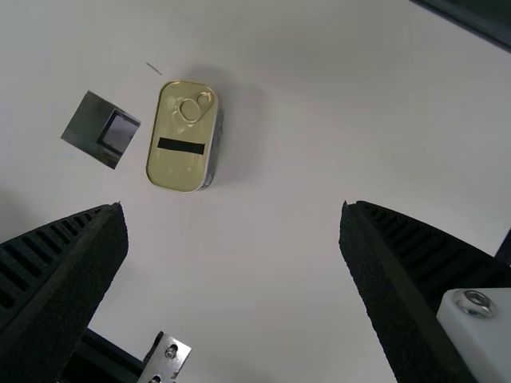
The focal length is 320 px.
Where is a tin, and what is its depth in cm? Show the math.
Position in the image: (187, 131)
Endpoints: (176, 190), (196, 83)
Size in the image = √((196 − 176)² + (190 − 83)²) = 109 px
Physical size ≈ 9.8 cm
Depth = focal length × physical size ÷ size in the image = 320 × 9.8 ÷ 109 = 28.8 cm
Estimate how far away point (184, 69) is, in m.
0.331
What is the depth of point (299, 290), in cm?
32.0
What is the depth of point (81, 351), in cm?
32.6
